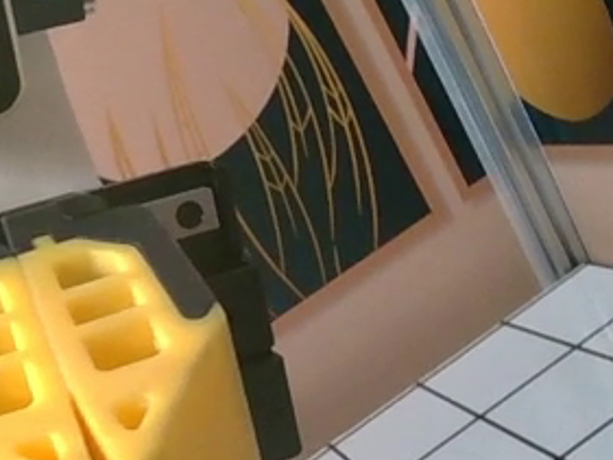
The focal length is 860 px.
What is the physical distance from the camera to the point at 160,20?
0.77 meters

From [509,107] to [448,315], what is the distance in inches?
8.04

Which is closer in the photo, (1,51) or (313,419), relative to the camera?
(1,51)

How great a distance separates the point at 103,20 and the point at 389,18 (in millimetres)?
264

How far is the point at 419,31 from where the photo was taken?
0.85 metres

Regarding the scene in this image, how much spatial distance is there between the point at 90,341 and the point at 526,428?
611 mm

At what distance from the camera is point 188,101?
2.564 ft

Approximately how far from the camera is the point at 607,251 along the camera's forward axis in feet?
2.89

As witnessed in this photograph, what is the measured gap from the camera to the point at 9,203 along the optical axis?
0.556 feet

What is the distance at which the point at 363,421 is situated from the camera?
2.644ft

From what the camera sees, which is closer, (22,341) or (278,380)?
(22,341)

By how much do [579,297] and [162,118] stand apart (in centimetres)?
40.7

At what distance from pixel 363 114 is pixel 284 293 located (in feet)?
0.59

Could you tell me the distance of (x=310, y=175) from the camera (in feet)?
2.73

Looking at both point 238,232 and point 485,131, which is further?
point 485,131

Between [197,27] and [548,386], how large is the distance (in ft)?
1.39

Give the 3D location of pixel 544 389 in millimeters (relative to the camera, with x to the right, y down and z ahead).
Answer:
(187, 129, 719)

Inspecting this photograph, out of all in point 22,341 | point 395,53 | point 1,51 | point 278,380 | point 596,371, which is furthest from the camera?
point 395,53

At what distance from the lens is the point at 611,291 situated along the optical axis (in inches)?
31.72

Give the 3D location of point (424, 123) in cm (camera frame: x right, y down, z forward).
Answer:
(10.7, -9.8, 86.6)

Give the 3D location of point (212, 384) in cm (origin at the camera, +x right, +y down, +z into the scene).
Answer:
(-1.3, 2.1, 11.5)

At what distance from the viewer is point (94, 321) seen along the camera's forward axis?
0.407 ft

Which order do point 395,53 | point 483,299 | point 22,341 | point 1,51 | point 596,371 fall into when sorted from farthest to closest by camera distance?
1. point 483,299
2. point 395,53
3. point 596,371
4. point 1,51
5. point 22,341
